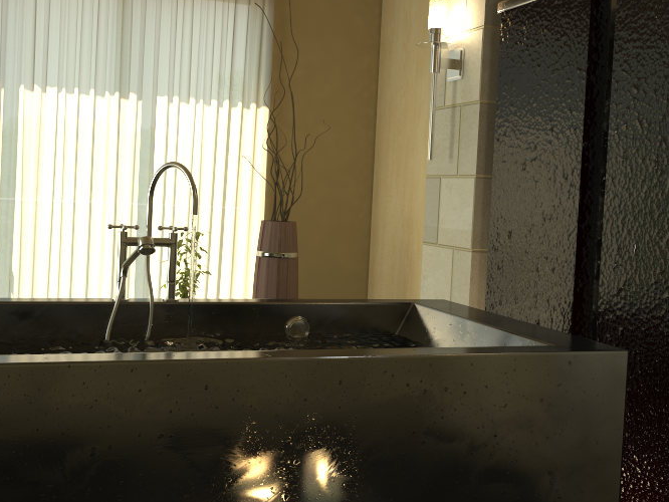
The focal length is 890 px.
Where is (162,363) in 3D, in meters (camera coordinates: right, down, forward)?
(-0.38, 0.25, 1.95)

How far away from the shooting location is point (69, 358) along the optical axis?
6.29 ft

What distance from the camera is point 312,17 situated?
17.5 ft

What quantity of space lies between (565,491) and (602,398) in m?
0.26

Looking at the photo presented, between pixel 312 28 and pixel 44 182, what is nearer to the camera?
pixel 44 182

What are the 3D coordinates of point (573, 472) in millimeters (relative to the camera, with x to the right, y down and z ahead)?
(627, 582, 2358)

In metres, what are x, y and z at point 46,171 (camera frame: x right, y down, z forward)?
(-1.57, -0.44, 4.84)

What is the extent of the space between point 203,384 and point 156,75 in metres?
3.33

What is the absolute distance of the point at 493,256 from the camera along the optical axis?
11.8 feet

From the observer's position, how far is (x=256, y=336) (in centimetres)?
301

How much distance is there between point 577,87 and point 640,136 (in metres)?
0.39

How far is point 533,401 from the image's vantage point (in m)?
2.30

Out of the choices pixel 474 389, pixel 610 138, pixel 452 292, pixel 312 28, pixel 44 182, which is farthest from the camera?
pixel 312 28

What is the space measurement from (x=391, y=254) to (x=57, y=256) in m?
1.89

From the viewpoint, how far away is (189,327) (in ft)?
9.09

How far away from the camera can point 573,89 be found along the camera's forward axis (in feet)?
10.2

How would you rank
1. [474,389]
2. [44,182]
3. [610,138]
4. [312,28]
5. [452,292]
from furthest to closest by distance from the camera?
[312,28], [44,182], [452,292], [610,138], [474,389]

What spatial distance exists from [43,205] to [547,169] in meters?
2.86

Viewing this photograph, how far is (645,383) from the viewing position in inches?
108

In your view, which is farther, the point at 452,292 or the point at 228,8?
the point at 228,8

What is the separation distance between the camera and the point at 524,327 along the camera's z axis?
107 inches

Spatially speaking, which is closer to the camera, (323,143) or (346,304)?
(346,304)

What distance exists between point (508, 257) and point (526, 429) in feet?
4.17
